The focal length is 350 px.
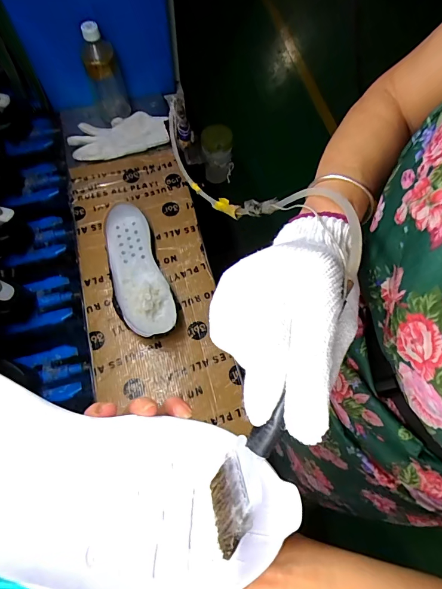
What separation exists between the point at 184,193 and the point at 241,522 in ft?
2.005

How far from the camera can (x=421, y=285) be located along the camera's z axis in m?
0.209

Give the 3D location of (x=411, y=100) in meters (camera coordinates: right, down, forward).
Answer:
(0.158, -0.161, 0.293)

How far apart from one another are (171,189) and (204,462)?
579 mm

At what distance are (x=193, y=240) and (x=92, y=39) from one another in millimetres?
383

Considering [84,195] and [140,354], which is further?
[84,195]

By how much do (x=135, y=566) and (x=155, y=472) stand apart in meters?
0.045

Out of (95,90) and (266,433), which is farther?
(95,90)

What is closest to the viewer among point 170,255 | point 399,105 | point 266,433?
point 266,433

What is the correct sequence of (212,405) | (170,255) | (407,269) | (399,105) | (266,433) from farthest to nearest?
(170,255)
(212,405)
(399,105)
(407,269)
(266,433)

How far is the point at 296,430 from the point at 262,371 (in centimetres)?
3.6

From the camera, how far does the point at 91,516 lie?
0.600ft

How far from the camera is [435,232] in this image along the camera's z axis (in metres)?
0.198

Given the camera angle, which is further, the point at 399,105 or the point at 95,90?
the point at 95,90

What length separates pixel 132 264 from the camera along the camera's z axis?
0.614m

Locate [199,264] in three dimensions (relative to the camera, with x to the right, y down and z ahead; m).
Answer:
(-0.040, -0.055, 0.646)

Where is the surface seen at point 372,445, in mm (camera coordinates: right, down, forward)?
(140, 140, 326)

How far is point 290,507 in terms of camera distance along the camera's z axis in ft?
0.740

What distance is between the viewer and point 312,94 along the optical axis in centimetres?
76.1

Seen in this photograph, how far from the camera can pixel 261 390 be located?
197 millimetres

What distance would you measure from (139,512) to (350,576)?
0.470 feet

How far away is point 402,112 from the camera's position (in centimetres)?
30.2

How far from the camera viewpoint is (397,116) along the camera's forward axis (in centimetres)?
30.4
